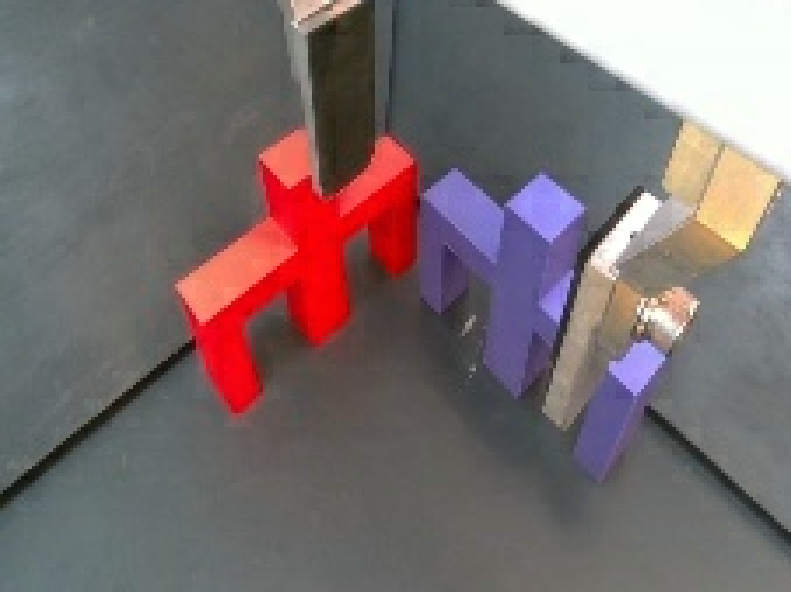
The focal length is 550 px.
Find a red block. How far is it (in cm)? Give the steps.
Pixel: (299, 250)
Opposite edges: (193, 334), (402, 152)
Size in pixels = sqrt((402 - 193)^2 + (334 - 152)^2) = 277 px
Real size: about 15.7 cm
Depth = focal length * real size / size in pixels = 550 * 15.7 / 277 = 31.2 cm
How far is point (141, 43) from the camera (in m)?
0.34
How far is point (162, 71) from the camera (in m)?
0.35
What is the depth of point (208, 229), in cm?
37.1
